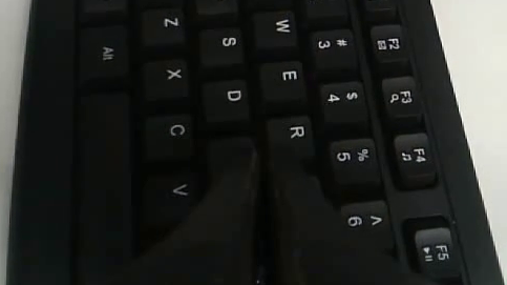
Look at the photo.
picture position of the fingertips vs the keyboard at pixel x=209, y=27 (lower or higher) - Lower.
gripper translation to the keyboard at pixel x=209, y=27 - 1 inch to the left, 1 inch up, 3 inches forward.
